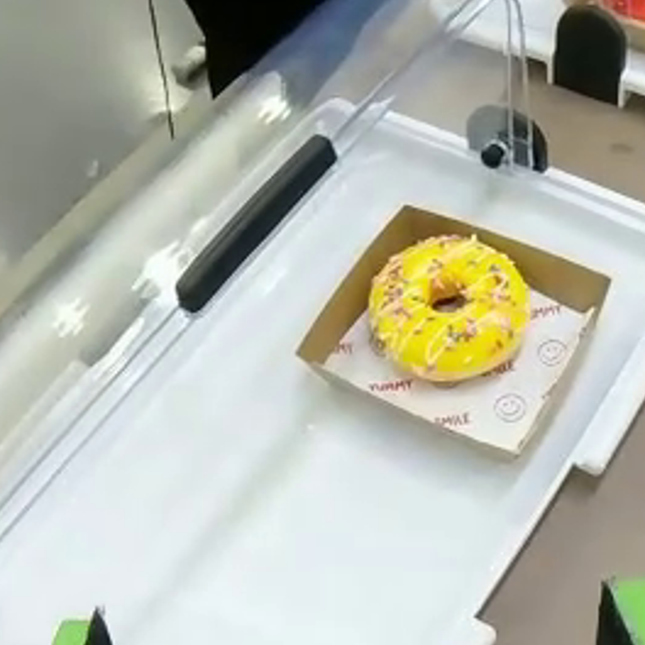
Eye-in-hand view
(1) To move the yellow donut farther from the frame's centre, would a left or right pan of the camera help?
Solution: Left.
(2) Does the yellow donut fall inside the right half of the frame?
Solution: Yes.
